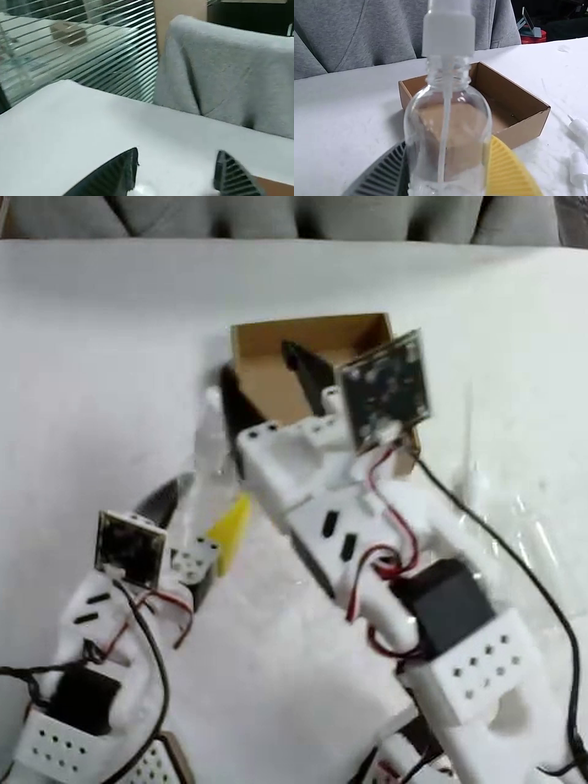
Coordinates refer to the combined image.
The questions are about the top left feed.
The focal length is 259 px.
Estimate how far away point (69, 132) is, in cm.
55.4
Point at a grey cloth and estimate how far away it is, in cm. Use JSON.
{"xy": [255, 79], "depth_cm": 44.3}
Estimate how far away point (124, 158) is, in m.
0.124
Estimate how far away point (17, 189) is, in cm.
44.4
